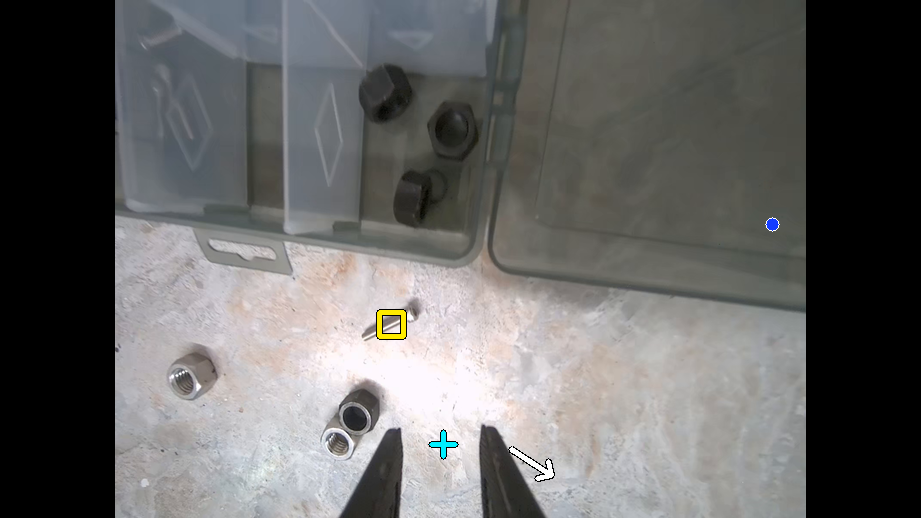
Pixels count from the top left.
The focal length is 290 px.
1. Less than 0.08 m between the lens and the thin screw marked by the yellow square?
no
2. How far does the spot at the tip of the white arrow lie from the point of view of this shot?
About 0.164 m.
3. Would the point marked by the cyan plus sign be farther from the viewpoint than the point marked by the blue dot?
yes
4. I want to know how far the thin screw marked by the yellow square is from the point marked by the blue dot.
About 0.183 m apart.
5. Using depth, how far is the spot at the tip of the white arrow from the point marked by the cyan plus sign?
0.064 m or so.
